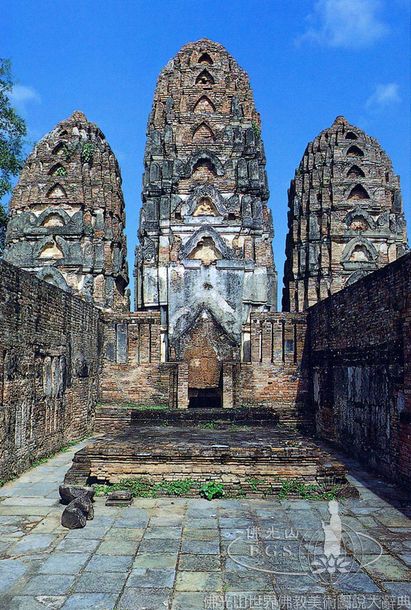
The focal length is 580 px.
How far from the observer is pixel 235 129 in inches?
949

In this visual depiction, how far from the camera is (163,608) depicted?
5152 millimetres

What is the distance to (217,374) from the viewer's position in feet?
65.2

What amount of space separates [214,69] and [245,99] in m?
1.95

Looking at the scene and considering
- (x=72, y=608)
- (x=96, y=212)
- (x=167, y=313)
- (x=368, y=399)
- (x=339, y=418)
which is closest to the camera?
(x=72, y=608)

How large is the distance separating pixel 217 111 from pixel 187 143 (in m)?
2.22

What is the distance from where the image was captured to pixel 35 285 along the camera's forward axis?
12148 mm

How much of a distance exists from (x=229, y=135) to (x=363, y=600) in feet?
69.4

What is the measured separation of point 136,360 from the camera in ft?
62.5

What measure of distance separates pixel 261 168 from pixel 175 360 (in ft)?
31.7

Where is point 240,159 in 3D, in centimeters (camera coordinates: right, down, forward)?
(143, -593, 2347)

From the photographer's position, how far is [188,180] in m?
23.4

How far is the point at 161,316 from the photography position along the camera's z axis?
2178cm

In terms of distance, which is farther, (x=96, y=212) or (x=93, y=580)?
(x=96, y=212)

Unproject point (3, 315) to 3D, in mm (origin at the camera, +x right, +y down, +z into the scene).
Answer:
(-3609, 188, 10289)

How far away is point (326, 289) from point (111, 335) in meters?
14.2

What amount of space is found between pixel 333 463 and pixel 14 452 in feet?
19.2

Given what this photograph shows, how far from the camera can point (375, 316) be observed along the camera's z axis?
11977 mm

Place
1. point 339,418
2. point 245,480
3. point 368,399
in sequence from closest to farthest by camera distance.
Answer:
point 245,480 → point 368,399 → point 339,418

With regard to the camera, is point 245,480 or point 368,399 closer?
point 245,480

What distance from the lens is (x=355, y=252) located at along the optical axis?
30203 mm

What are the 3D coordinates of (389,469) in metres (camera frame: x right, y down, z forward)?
(3.42, 3.05, 10.69)

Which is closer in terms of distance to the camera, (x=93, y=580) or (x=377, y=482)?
(x=93, y=580)
